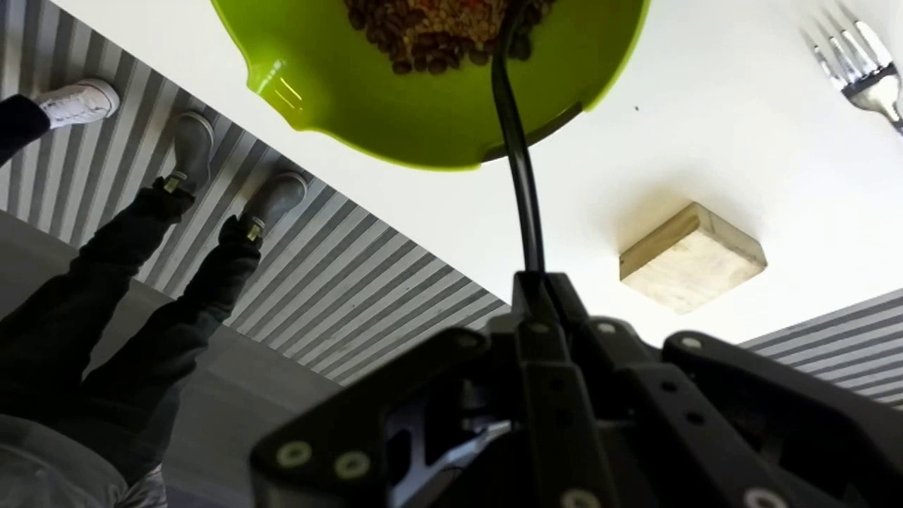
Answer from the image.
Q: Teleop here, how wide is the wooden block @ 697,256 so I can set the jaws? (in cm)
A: Roughly 8.1 cm
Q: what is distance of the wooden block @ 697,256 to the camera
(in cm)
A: Roughly 36.9 cm
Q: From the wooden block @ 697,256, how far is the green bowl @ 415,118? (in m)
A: Roughly 0.223 m
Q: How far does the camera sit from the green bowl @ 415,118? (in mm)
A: Roughly 299 mm
